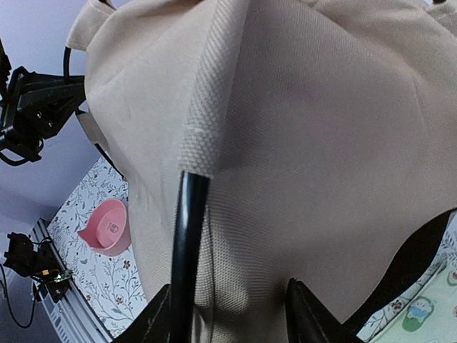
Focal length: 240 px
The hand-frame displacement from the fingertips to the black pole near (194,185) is 0.009 meters left, 0.061 meters up and 0.014 meters back.
